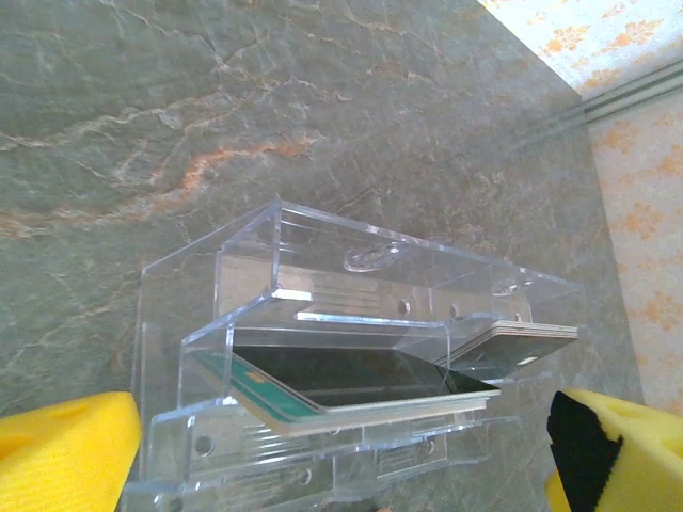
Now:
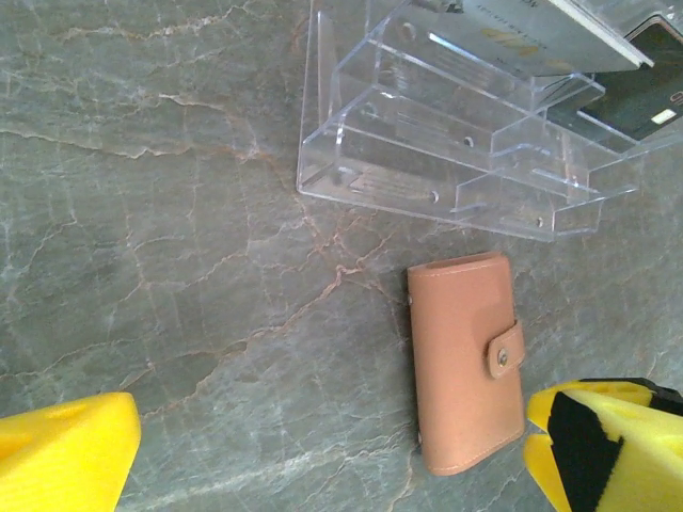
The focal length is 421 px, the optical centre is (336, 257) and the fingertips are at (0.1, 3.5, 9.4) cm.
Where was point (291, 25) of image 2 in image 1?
[112, 340]
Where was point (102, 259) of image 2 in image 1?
out of view
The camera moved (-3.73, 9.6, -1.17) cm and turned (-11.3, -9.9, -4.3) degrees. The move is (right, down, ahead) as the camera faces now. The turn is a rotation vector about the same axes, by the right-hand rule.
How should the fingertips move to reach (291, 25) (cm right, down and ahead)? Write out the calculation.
In image 1: (112, 340)
Lens distortion: small
With the camera's turn undone = (112, 340) rotated by (11.3, 9.9, 4.3) degrees = (199, 240)
Shift in y = 240 - 25 = 215 px
Pixels from centre = 240 - 257 = -17 px
Depth = (focal length · move down - pixels from centre · move ahead) / shift = (421 · 9.6 - (-17) · (-1.17)) / 215 = (4041.6 - 19.89) / 215 = 4021.71 / 215 = 18.7 cm
Right of the camera = (x - centre x) · depth / focal length = (291 - 336) · 18.7 / 421 = -2.0 cm
Down from the camera = (y - centre y) · depth / focal length = (25 - 257) · 18.7 / 421 = -10.3 cm
From the fingertips = (right, down, depth) - fingertips = (-2.0, -10.3, 18.7) - (0.1, 3.5, 9.4) = (-2.1, -13.8, 9.3) cm
Would the fingertips close on that exact spot? no
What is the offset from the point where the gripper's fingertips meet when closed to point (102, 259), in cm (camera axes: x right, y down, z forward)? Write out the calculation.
In image 1: out of view, so can't triangulate
Depth by eye ≈ 14.6 cm
Right of the camera = (x - centre x) · depth / focal length = (102 - 336) · 14.6 / 421 = -8.1 cm
Down from the camera = (y - centre y) · depth / focal length = (259 - 257) · 14.6 / 421 = 0.1 cm
From the fingertips = (right, down, depth) - fingertips = (-8.1, 0.1, 14.6) - (0.1, 3.5, 9.4) = (-8.2, -3.4, 5.2) cm
Would the fingertips close on that exact spot? no
